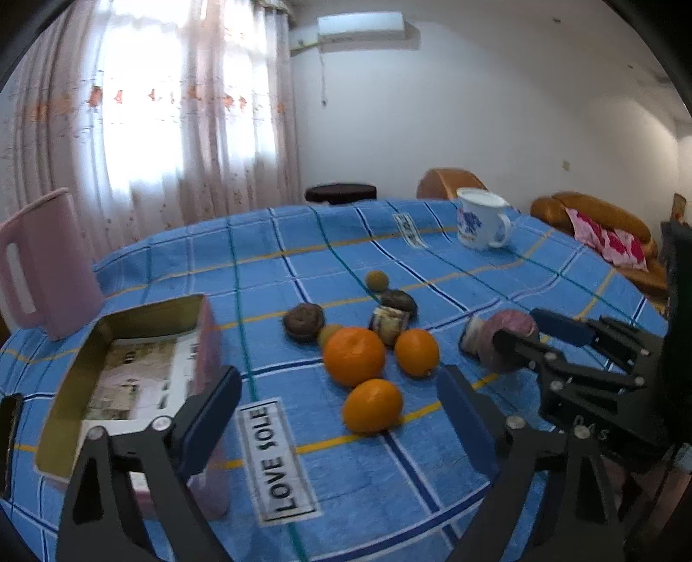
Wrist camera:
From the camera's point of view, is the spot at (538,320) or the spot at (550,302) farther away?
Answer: spot at (550,302)
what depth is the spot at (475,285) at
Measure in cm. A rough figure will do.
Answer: 32
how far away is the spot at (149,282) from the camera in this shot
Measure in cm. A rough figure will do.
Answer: 36
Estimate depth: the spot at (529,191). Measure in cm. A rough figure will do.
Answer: 203
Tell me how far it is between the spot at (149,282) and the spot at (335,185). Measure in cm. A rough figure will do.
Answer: 214
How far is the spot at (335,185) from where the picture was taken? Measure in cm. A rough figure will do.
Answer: 224
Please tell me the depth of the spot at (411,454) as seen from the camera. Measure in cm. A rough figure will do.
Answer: 14
